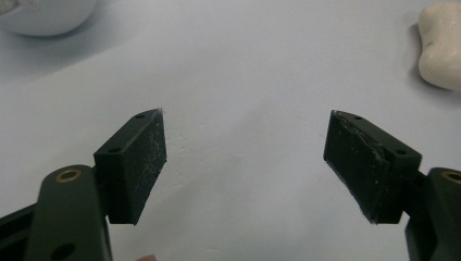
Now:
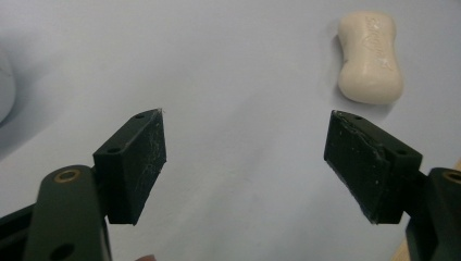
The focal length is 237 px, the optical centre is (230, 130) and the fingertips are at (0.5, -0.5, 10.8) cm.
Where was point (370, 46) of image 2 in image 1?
[460, 31]
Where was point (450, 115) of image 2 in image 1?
out of view
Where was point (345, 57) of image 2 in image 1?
[425, 42]
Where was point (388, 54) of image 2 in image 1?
out of view
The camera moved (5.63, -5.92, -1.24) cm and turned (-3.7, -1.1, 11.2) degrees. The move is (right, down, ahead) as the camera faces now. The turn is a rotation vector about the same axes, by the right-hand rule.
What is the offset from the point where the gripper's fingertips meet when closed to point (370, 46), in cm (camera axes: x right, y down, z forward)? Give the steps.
In image 1: (460, 31)
Lens distortion: small
With the camera's turn undone = (460, 31) rotated by (3.7, 1.1, -11.2) degrees = (451, -36)
Shift in y = -36 - 46 = -82 px
Pixels from centre = -36 - 130 = -166 px
Depth = (focal length * move down - pixels from centre * move ahead) / shift = (237 * (-5.92) - (-166) * (-1.24)) / (-82) = (-1403.04 - 205.84) / (-82) = -1608.88 / (-82) = 19.6 cm
Right of the camera ≈ 11.7 cm
Down from the camera ≈ -7.1 cm
From the fingertips = (right, down, depth) - fingertips = (11.7, -7.1, 19.6) - (0.5, -0.5, 10.8) = (11.2, -6.6, 8.8) cm
Between the fingers? no
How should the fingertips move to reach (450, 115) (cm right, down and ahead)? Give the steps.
In image 1: out of view, so can't triangulate
Estimated depth ≈ 20.6 cm
Right of the camera ≈ 19.3 cm
Down from the camera ≈ -1.3 cm
From the fingertips = (right, down, depth) - fingertips = (19.3, -1.3, 20.6) - (0.5, -0.5, 10.8) = (18.8, -0.8, 9.8) cm
Between the fingers? no
